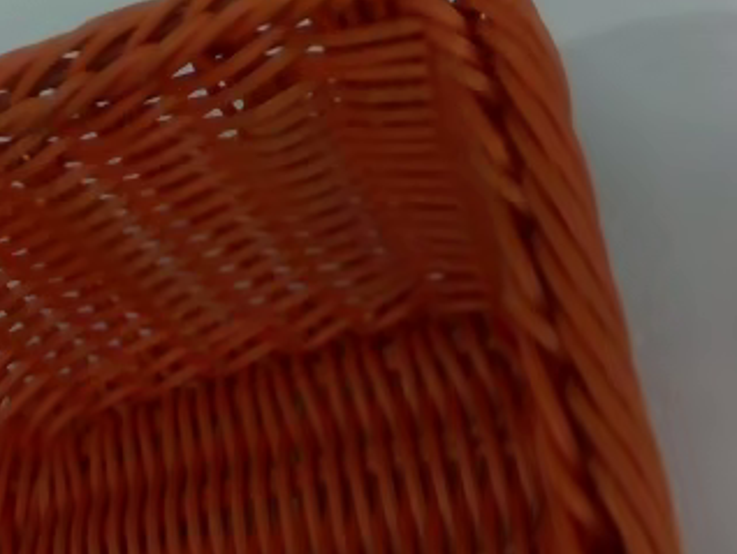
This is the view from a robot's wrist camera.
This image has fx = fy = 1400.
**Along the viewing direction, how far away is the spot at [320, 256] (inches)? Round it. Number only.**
12

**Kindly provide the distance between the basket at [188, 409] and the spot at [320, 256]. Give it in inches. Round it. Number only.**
2

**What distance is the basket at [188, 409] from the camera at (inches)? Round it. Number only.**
13

